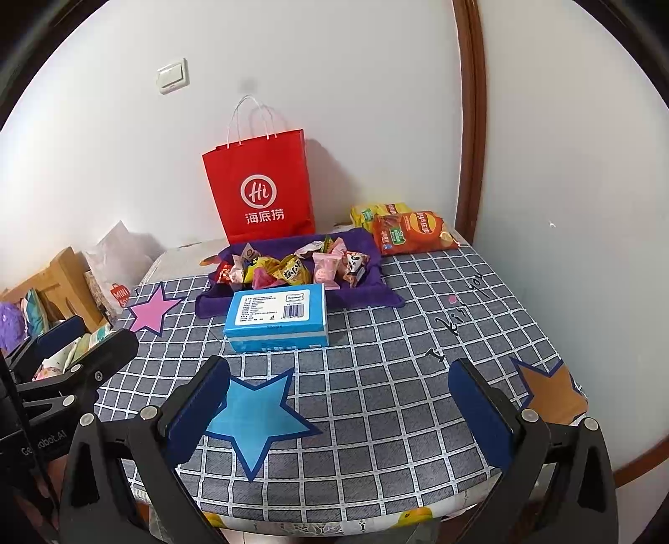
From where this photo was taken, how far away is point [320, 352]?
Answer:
0.37 m.
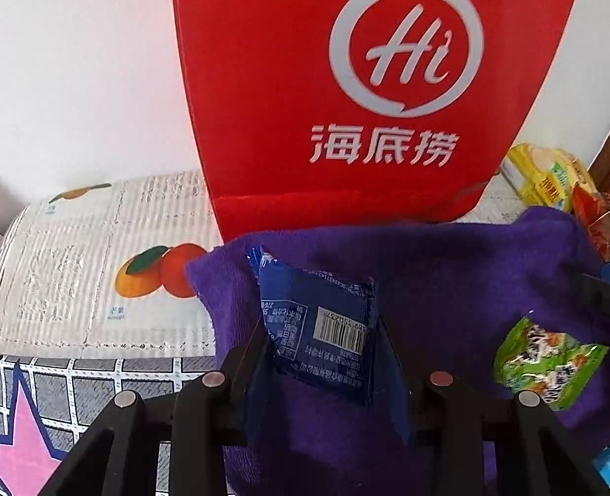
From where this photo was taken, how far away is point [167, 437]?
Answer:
0.07 m.
